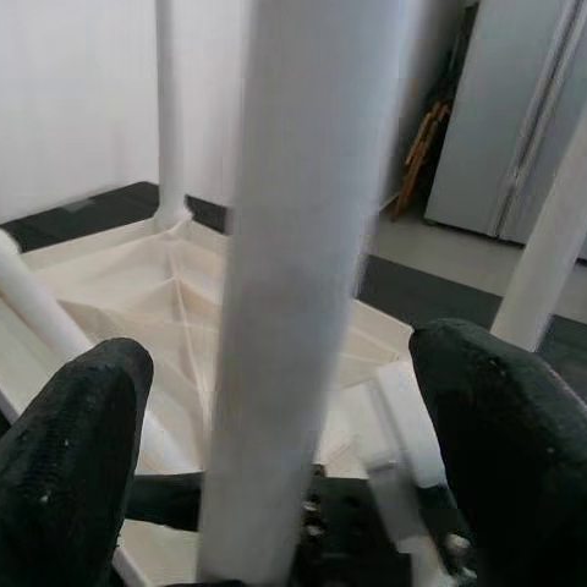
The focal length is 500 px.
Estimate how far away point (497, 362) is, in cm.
7.3
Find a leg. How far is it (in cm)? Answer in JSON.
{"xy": [303, 243], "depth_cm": 9.1}
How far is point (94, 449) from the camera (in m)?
0.070
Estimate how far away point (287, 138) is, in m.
0.087
